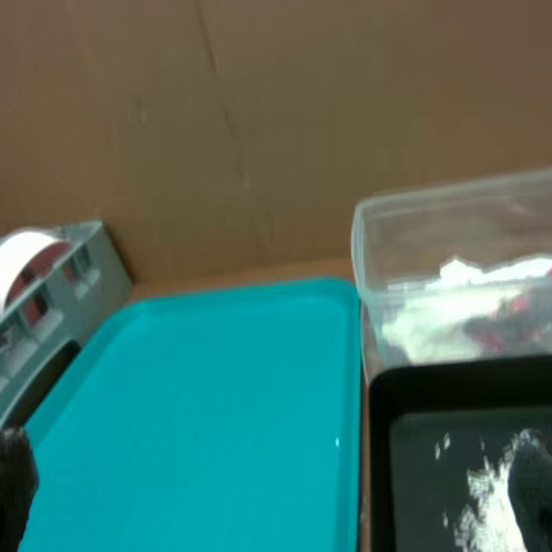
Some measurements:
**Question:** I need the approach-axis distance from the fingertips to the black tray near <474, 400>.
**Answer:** About 22.3 centimetres

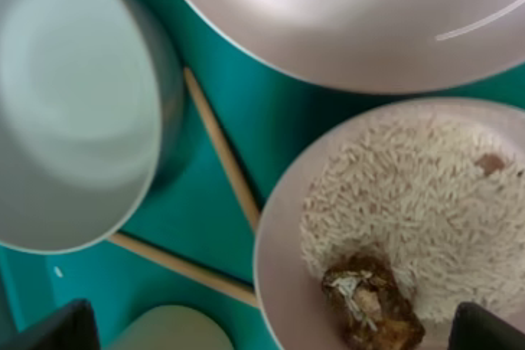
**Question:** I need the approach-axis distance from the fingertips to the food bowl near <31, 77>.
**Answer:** About 13.8 centimetres

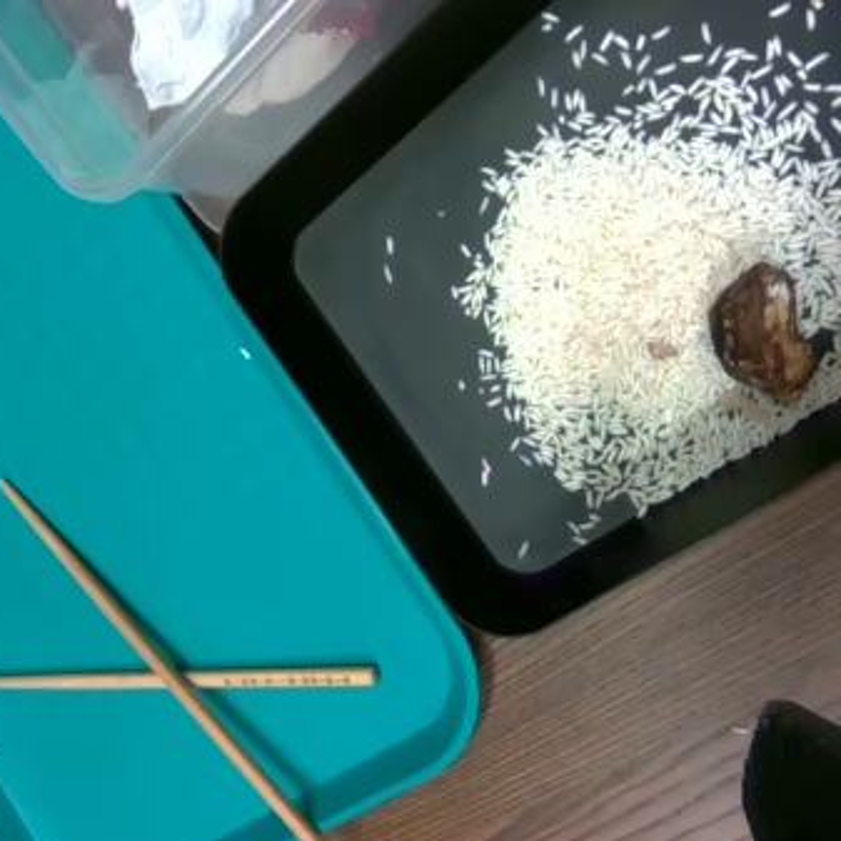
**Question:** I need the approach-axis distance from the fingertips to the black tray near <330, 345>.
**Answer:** About 24.3 centimetres

